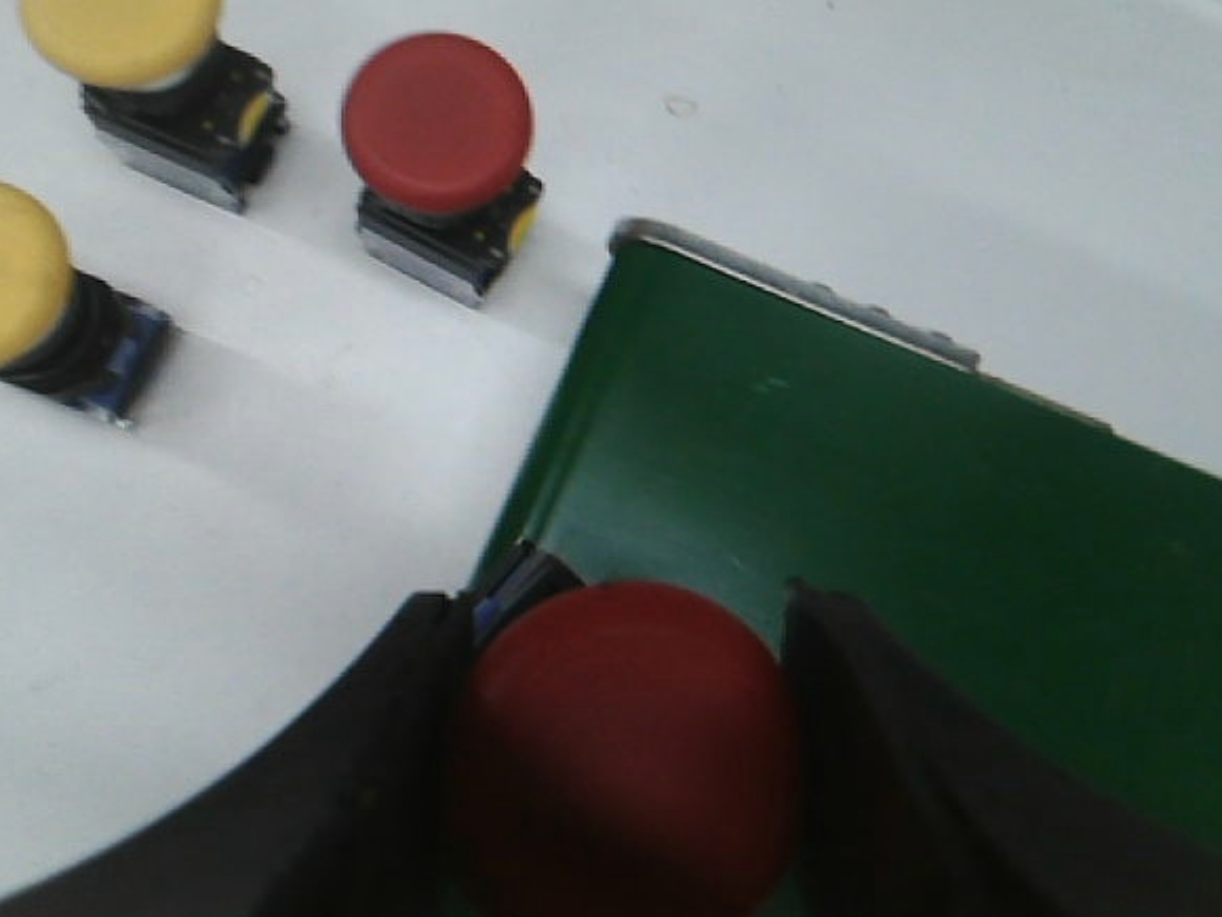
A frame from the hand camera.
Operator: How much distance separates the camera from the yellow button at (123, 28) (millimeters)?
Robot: ~202 millimeters
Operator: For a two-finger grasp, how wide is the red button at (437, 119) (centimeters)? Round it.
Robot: ~4 centimeters
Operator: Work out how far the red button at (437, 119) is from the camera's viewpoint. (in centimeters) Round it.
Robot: ~21 centimeters
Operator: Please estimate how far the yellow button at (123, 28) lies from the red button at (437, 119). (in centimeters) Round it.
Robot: ~6 centimeters
